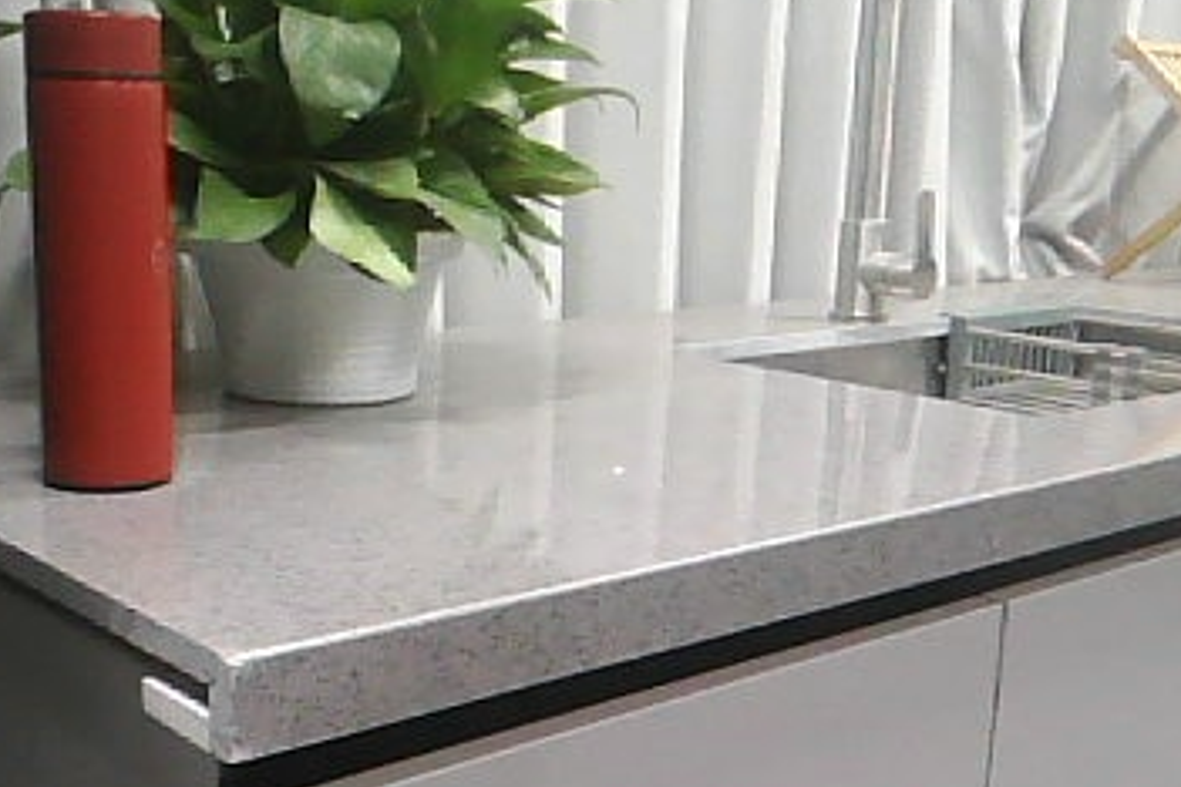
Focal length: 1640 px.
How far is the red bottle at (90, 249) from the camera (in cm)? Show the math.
Real size ≈ 7.1 cm
Opposite edges: (36, 253), (174, 245)
Apparent size = √((174 − 36)² + (253 − 245)²) = 138 px
Distance from the camera = focal length × real size ÷ apparent size = 1640 × 7.1 ÷ 138 = 84.4 cm
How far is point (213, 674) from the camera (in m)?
0.66
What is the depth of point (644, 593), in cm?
78.2
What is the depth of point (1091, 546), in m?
1.05
